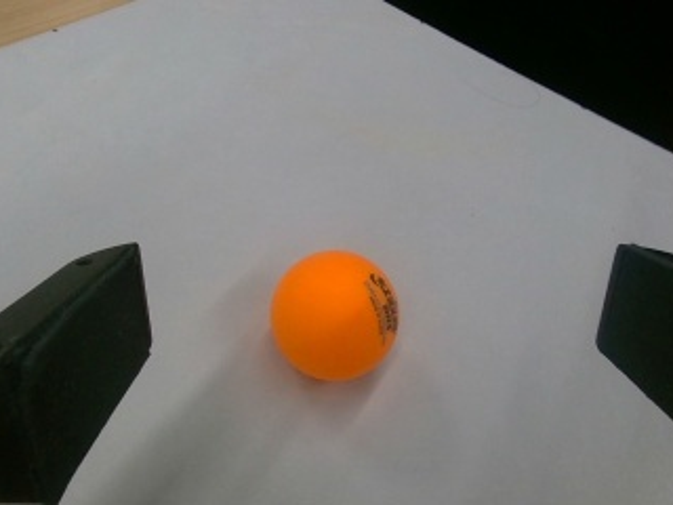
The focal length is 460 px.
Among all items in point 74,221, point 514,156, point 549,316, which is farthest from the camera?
point 514,156

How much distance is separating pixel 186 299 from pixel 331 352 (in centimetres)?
5.7

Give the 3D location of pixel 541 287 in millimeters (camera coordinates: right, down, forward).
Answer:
(89, 15, 202)

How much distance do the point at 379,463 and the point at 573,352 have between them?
96 millimetres

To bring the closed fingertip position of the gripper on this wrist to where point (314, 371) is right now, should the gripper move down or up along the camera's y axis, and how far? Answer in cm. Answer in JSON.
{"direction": "down", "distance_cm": 2.9}

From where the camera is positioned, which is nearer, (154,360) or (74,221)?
(154,360)

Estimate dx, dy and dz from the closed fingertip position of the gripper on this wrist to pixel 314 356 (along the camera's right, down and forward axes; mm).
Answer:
(-14, 24, 21)

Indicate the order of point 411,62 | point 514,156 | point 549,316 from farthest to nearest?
point 411,62 → point 514,156 → point 549,316

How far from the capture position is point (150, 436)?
5.07 inches

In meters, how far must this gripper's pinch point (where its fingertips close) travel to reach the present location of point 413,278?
0.078

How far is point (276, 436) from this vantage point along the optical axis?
138 millimetres

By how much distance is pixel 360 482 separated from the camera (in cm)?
13.6

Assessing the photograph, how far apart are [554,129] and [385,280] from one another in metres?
0.203

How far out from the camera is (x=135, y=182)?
181mm

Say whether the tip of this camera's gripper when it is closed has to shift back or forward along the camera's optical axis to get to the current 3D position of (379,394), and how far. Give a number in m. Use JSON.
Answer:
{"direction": "forward", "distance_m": 0.042}

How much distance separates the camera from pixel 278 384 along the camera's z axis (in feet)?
0.485

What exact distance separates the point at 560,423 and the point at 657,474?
0.036 meters

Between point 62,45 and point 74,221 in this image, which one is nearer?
point 74,221

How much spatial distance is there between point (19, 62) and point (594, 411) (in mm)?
287

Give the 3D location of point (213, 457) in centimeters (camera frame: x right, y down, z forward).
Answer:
(-3.6, 5.9, 13.0)

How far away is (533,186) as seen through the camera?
243mm

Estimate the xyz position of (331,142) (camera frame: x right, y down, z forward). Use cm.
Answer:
(-0.3, -5.5, 22.5)

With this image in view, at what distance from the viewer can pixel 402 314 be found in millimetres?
176

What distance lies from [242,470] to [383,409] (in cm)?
4.9

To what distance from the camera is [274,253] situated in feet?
0.582

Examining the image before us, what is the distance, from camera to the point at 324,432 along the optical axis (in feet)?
0.467

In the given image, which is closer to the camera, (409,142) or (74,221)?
(74,221)
